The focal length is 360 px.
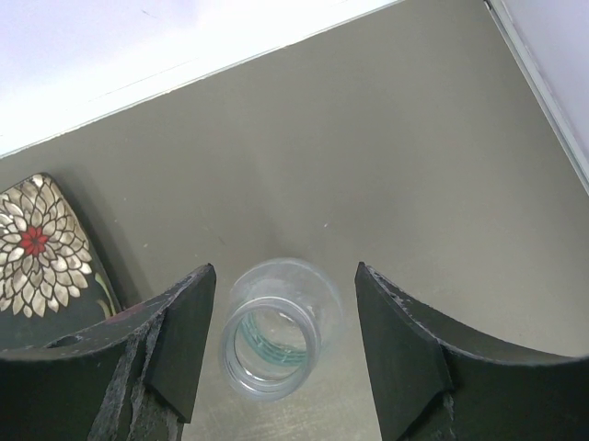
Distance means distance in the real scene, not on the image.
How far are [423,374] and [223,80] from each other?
355 mm

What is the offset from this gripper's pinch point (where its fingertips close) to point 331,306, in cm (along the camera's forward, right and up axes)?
(17.5, 3.7, -5.4)

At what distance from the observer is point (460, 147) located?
342 millimetres

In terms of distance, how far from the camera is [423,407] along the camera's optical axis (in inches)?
2.95

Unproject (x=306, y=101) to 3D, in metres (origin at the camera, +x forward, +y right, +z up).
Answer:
(0.358, 0.013, 0.121)

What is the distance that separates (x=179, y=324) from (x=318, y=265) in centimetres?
23.8

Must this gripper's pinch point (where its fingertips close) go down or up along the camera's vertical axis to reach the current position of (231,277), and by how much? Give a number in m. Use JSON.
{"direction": "down", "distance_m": 0.030}

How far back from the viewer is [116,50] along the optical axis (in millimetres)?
337

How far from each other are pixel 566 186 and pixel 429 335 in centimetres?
34.2

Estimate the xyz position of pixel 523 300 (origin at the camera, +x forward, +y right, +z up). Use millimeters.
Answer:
(318, 204, -69)

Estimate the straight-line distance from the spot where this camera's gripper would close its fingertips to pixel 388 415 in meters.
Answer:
0.07

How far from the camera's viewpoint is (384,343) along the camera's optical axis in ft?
0.35

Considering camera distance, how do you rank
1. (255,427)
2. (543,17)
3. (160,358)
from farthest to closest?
(543,17) > (255,427) > (160,358)

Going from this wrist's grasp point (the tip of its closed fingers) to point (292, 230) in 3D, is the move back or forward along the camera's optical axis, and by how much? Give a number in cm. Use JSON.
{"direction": "forward", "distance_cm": 19.0}

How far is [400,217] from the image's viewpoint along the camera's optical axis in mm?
335

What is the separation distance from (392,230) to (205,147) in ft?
0.65

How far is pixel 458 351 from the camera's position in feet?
0.22

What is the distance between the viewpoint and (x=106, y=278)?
319 millimetres

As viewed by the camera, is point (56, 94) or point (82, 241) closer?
point (82, 241)

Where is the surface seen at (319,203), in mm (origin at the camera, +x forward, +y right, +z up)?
(341, 24, 19)

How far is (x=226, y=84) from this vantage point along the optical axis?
14.36 inches

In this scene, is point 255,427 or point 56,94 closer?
point 255,427

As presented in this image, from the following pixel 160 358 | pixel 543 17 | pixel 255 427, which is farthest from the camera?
pixel 543 17

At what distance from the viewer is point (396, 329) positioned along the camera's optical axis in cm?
9.4

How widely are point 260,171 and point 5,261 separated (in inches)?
10.23

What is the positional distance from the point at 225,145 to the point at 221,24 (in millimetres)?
120

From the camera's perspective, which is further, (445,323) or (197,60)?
(197,60)
